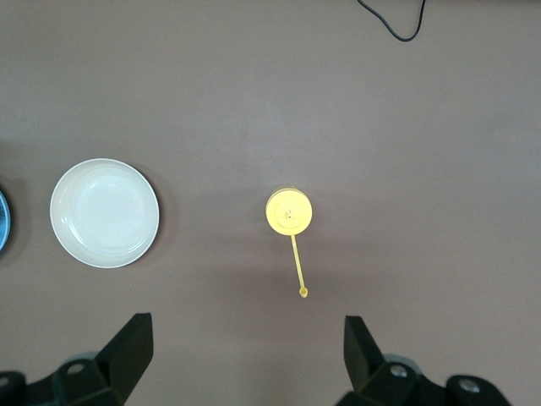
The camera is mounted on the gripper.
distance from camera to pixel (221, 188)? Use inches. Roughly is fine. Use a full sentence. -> From the viewpoint of this photo, pixel (221, 188) is 24 in away.
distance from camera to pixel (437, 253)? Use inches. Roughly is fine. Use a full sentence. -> From the viewpoint of this photo, pixel (437, 253) is 24 in away.
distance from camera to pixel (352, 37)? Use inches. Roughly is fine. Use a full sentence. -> From the viewpoint of this photo, pixel (352, 37) is 23 in away.
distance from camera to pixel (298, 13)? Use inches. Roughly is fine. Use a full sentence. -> From the viewpoint of this photo, pixel (298, 13) is 22 in away.
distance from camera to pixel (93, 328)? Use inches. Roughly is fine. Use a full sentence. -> From the viewpoint of this photo, pixel (93, 328) is 25 in away.
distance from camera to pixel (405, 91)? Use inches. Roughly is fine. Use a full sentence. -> From the viewpoint of this photo, pixel (405, 91) is 23 in away.
